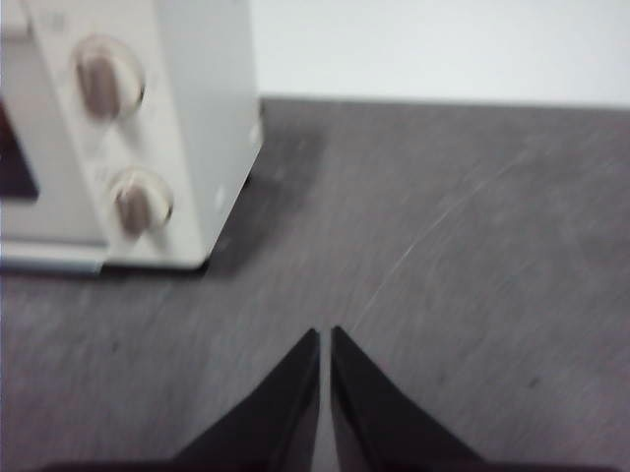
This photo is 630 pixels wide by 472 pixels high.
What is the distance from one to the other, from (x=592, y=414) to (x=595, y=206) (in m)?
0.245

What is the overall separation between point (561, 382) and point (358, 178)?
269mm

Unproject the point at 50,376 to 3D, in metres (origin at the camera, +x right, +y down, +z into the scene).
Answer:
(-0.155, 0.081, 0.253)

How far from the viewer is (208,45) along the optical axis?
0.274 meters

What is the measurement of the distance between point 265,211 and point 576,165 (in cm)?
34.4

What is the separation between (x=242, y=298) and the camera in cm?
30.8

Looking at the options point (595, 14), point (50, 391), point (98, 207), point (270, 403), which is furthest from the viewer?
point (595, 14)

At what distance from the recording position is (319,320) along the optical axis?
292mm

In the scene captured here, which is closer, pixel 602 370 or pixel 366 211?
pixel 602 370

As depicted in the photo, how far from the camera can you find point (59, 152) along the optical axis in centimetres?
25.5

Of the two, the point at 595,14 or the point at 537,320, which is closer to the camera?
the point at 537,320

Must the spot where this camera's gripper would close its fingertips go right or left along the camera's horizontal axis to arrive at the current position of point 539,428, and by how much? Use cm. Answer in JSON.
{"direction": "right", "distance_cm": 11.0}

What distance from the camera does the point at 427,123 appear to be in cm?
59.2

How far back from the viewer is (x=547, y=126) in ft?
1.922

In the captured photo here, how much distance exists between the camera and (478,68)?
0.636m

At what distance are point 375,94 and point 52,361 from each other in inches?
21.69

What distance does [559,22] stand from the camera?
594 millimetres

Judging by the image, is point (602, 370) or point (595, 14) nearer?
point (602, 370)

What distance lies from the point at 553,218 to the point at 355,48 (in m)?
0.378

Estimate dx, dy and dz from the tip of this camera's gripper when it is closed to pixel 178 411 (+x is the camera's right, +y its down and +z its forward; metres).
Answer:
(-0.077, 0.064, 0.112)

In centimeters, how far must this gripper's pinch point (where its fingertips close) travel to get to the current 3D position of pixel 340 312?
17.7

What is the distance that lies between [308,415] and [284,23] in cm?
62.5

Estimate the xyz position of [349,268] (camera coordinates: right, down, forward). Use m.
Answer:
(0.021, 0.026, 0.337)

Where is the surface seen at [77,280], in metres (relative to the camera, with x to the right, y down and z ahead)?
(-0.177, 0.033, 0.321)

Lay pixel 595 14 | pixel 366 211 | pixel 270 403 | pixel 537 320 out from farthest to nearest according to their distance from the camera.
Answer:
pixel 595 14
pixel 366 211
pixel 537 320
pixel 270 403

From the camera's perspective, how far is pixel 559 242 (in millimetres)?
368

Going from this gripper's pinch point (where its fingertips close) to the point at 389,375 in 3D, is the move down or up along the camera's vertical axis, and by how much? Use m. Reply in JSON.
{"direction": "down", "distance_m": 0.051}
